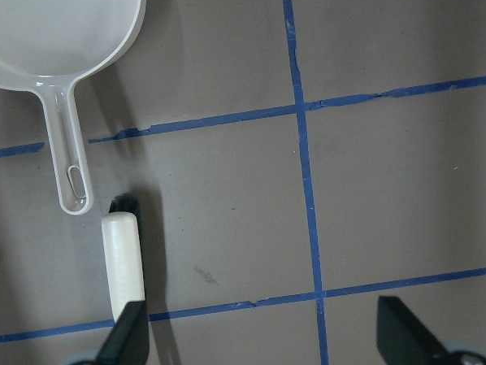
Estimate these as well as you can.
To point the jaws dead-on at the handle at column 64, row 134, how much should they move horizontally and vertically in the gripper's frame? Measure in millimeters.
Left 178mm, then up 69mm.
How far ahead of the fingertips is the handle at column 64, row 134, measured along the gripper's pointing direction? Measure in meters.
0.223m.
